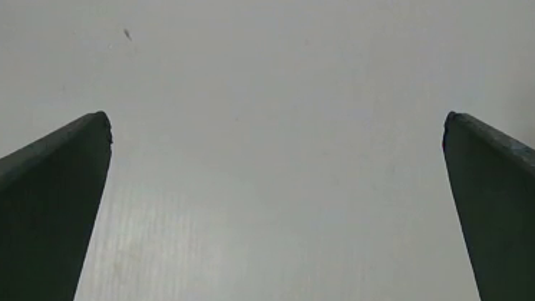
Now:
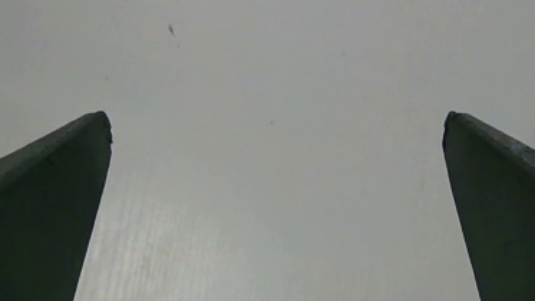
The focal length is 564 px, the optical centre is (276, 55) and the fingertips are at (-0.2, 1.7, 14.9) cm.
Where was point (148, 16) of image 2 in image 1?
[110, 14]
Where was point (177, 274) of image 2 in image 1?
[149, 278]
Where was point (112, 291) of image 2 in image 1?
[85, 300]
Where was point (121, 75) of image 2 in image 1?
[87, 75]
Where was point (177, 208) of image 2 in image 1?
[145, 212]
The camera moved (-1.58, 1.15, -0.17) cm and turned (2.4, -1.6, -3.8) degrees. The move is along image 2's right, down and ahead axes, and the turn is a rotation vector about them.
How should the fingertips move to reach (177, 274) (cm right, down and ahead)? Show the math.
Same point in image 1: (149, 278)
Lens distortion: small
Without the rotation = (149, 278) rotated by (-2.4, 1.6, 3.8) degrees = (148, 296)
Parallax in x = 148 - 177 = -29 px
Pixels from centre = 148 - 276 = -128 px
Depth = (focal length · move right - pixels from centre · move ahead) / parallax = (564 · (-1.58) - (-128) · (-0.17)) / (-29) = (-891.12 - 21.76) / (-29) = -912.88 / (-29) = 31.5 cm
Right of the camera = (x - centre x) · depth / focal length = (177 - 276) · 31.5 / 564 = -5.5 cm
Down from the camera = (y - centre y) · depth / focal length = (274 - 55) · 31.5 / 564 = 12.2 cm
Offset = (right, down, depth) - fingertips = (-5.5, 12.2, 31.5) - (-0.2, 1.7, 14.9) = (-5.3, 10.5, 16.6) cm
Between the fingers? no
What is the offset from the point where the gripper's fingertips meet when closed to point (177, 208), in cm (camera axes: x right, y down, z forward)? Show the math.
Same point in image 1: (145, 212)
Lens distortion: small
Without the rotation = (145, 212) rotated by (-2.4, 1.6, 3.8) degrees = (149, 228)
Parallax in x = 149 - 177 = -28 px
Pixels from centre = 149 - 276 = -127 px
Depth = (focal length · move right - pixels from centre · move ahead) / parallax = (564 · (-1.58) - (-127) · (-0.17)) / (-28) = (-891.12 - 21.59) / (-28) = -912.71 / (-28) = 32.6 cm
Right of the camera = (x - centre x) · depth / focal length = (177 - 276) · 32.6 / 564 = -5.7 cm
Down from the camera = (y - centre y) · depth / focal length = (208 - 55) · 32.6 / 564 = 8.8 cm
Offset = (right, down, depth) - fingertips = (-5.7, 8.8, 32.6) - (-0.2, 1.7, 14.9) = (-5.5, 7.1, 17.7) cm
Between the fingers? no
